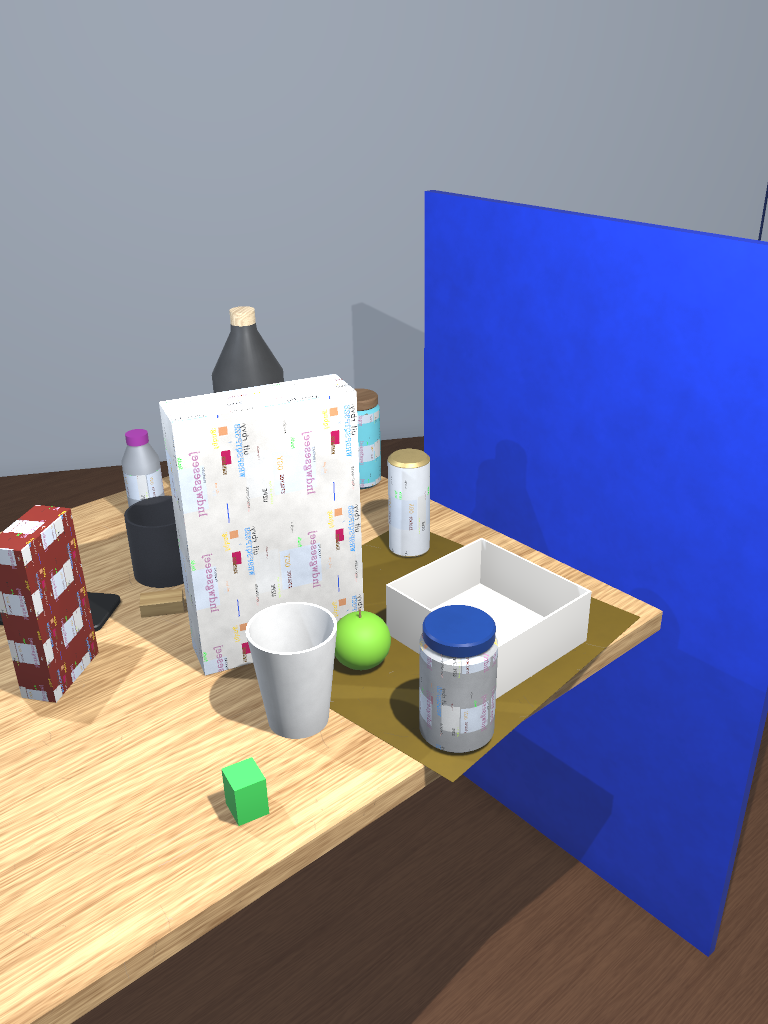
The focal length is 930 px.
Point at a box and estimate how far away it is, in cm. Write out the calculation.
Position in the image: (45, 603)
Opposite edges: (26, 512), (61, 694)
Apparent size = sqrt((61 - 26)^2 + (694 - 512)^2) = 185 px
Physical size ≈ 19.3 cm
Distance = focal length * physical size / apparent size = 930 * 19.3 / 185 = 97.0 cm
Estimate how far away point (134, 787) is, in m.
0.847
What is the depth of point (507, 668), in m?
0.942
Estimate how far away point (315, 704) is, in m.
0.884
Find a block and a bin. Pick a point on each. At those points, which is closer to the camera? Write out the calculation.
Block: pixel (245, 791), depth ≈ 79.1 cm
Bin: pixel (501, 597), depth ≈ 110.9 cm
Depths: 79.1 < 110.9
Closer: block
